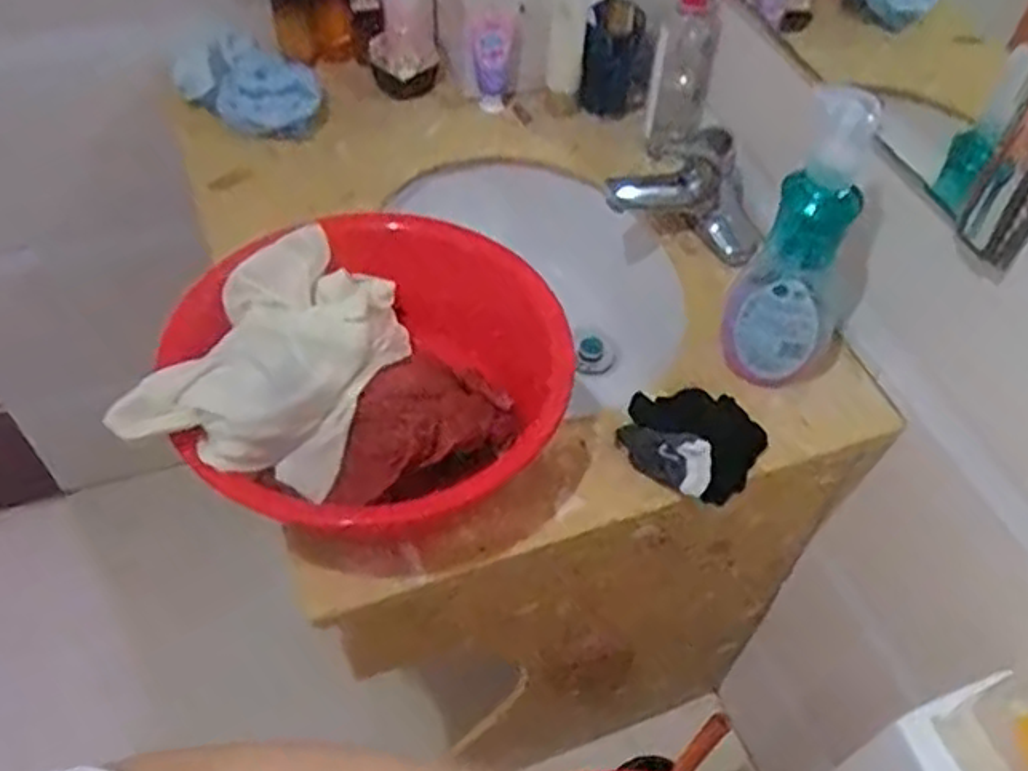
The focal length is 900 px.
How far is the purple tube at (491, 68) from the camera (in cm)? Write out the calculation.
Opposite edges: (491, 11), (491, 113)
Physical size ≈ 12.4 cm
Apparent size = 113 - 11 = 102 px
Distance from the camera = focal length · physical size / apparent size = 900 · 12.4 / 102 = 109.4 cm
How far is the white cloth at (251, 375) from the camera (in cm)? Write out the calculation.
Opposite edges: (315, 225), (153, 436)
Physical size ≈ 21.0 cm
Apparent size = √((315 - 153)² + (436 - 225)²) = 266 px
Distance from the camera = focal length · physical size / apparent size = 900 · 21.0 / 266 = 71.1 cm
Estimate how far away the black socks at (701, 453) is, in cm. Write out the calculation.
Opposite edges: (628, 405), (752, 468)
Physical size ≈ 12.5 cm
Apparent size = √((752 - 628)² + (468 - 405)²) = 139 px
Distance from the camera = focal length · physical size / apparent size = 900 · 12.5 / 139 = 80.9 cm
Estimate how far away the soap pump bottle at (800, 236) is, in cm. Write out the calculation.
Opposite edges: (839, 86), (764, 385)
Physical size ≈ 26.9 cm
Apparent size = √((839 - 764)² + (385 - 86)²) = 308 px
Distance from the camera = focal length · physical size / apparent size = 900 · 26.9 / 308 = 78.6 cm
